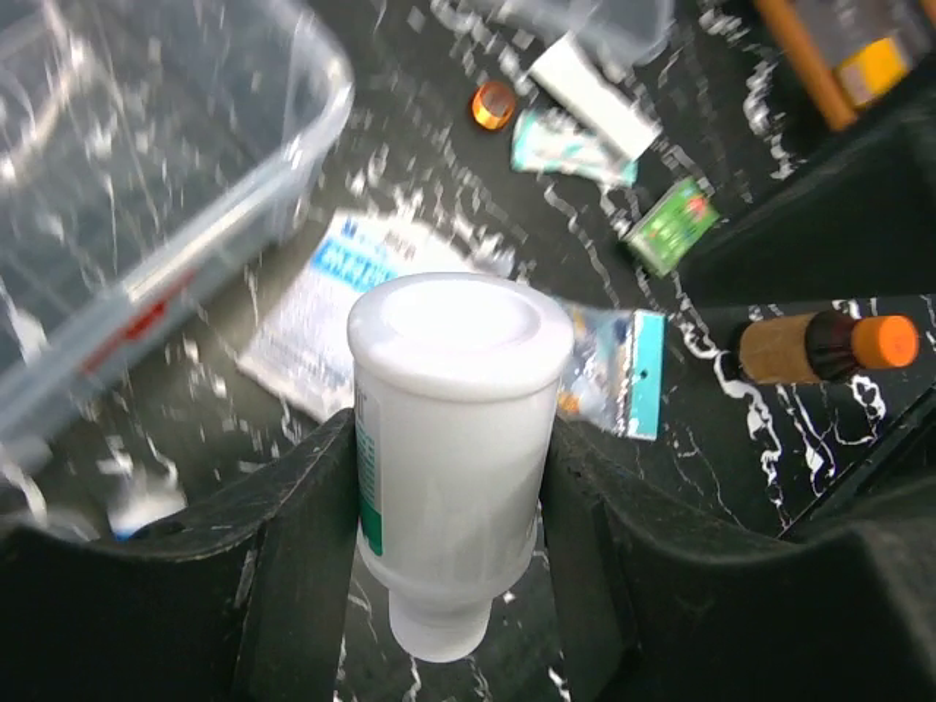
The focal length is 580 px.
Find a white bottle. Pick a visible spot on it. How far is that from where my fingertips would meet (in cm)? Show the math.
Where the fingertips would meet: pixel (450, 428), depth ≈ 14.9 cm
White bottle: pixel (454, 439), depth ≈ 10.5 cm
Forward = object depth − fingertip depth = 10.5 − 14.9 = -4.4 cm
Right of the fingertips ≈ 0.1 cm
Down from the fingertips ≈ -0.3 cm
Straight-line distance = √(forward² + right² + down²) = √((-4.4)² + 0.1² + (-0.3)²) = 4.4 cm
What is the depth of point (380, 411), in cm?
10.8
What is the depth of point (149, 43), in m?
0.284
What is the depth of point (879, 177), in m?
0.122
